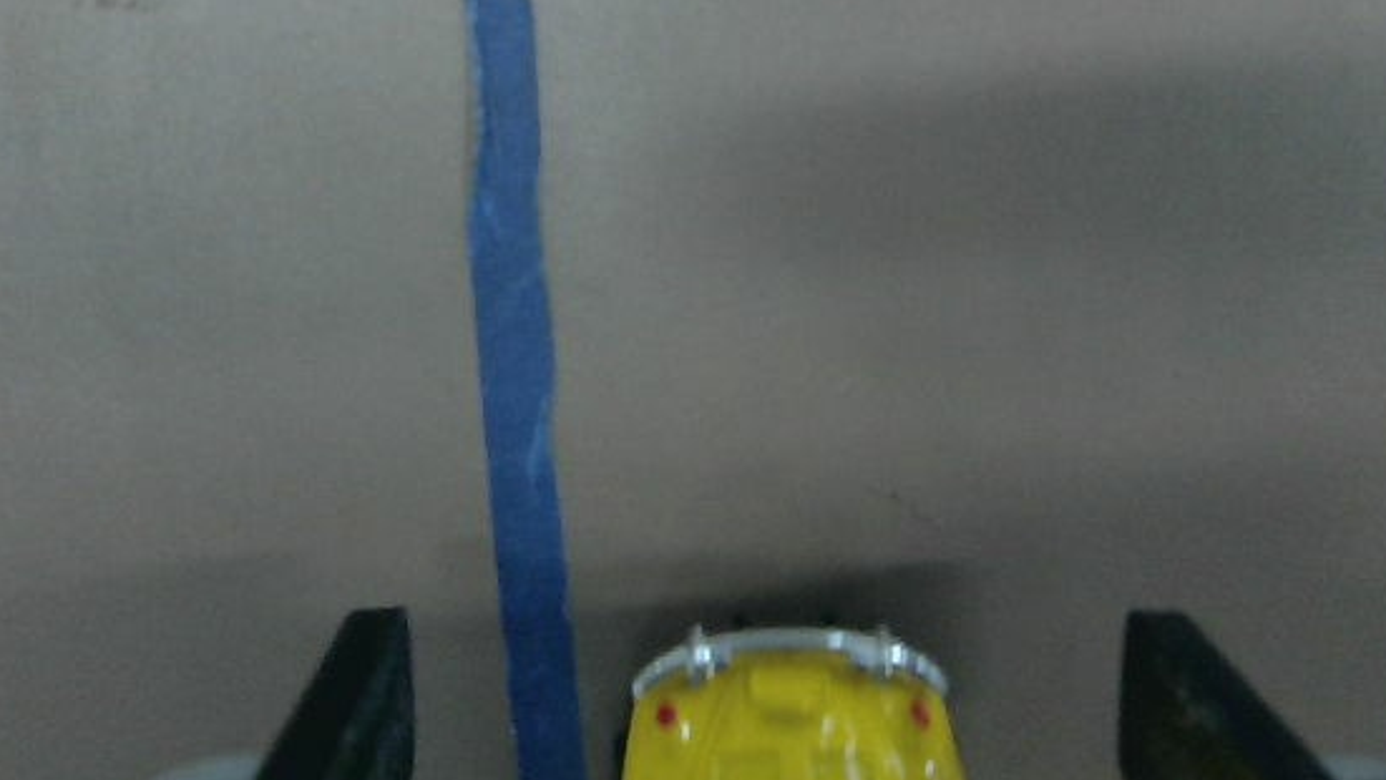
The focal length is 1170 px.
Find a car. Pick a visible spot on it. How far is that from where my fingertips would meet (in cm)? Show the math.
Where the fingertips would meet: at (756, 639), depth ~ 16.0 cm
Car: at (755, 720), depth ~ 15.1 cm
Ahead = object depth - fingertip depth = 15.1 - 16.0 = -0.9 cm
Right of the fingertips ~ -0.1 cm
Down from the fingertips ~ 0.7 cm
Total distance = sqrt(ahead**2 + right**2 + down**2) = sqrt((-0.9)**2 + (-0.1)**2 + 0.7**2) = 1.1 cm
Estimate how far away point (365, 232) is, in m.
0.168
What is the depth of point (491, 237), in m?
0.167
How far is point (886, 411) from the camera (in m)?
0.167
